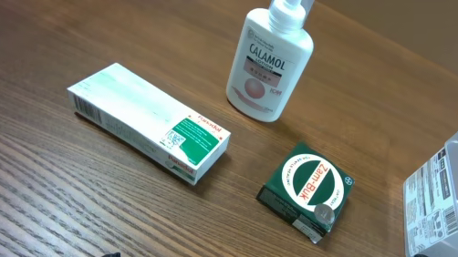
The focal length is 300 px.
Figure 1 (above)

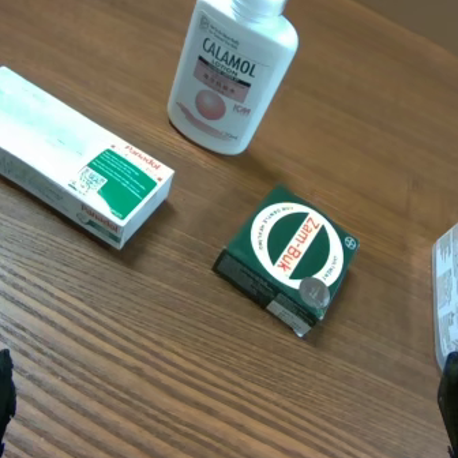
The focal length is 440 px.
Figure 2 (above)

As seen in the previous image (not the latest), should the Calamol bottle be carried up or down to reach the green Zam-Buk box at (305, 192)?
down

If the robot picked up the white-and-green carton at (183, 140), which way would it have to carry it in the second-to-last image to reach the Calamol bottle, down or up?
up

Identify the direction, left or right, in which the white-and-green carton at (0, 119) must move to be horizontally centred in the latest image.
right

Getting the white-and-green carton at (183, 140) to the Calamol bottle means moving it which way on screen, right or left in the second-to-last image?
right

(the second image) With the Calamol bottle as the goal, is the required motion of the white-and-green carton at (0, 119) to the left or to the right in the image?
right

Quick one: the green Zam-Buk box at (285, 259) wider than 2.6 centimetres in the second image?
yes

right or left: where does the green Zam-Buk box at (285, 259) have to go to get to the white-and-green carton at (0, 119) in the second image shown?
left

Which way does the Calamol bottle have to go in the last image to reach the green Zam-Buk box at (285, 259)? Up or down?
down

